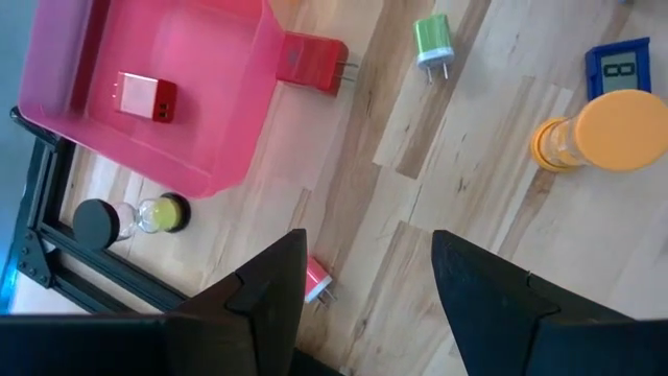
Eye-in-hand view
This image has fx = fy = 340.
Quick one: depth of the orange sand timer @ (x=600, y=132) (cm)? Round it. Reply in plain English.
Measured from the camera, the orange sand timer @ (x=600, y=132) is 18 cm away.

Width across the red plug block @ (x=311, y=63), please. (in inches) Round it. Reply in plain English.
The red plug block @ (x=311, y=63) is roughly 2 in across.

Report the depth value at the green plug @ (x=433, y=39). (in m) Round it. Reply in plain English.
The green plug @ (x=433, y=39) appears at a camera distance of 0.27 m.

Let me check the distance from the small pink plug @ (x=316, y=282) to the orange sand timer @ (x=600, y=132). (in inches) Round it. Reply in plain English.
The straight-line distance between the small pink plug @ (x=316, y=282) and the orange sand timer @ (x=600, y=132) is 9 in.

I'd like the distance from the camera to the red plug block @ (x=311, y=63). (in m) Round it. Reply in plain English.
In camera coordinates, the red plug block @ (x=311, y=63) has a depth of 0.30 m.

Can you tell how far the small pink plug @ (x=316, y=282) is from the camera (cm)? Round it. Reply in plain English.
The camera sees the small pink plug @ (x=316, y=282) at a depth of 31 cm.

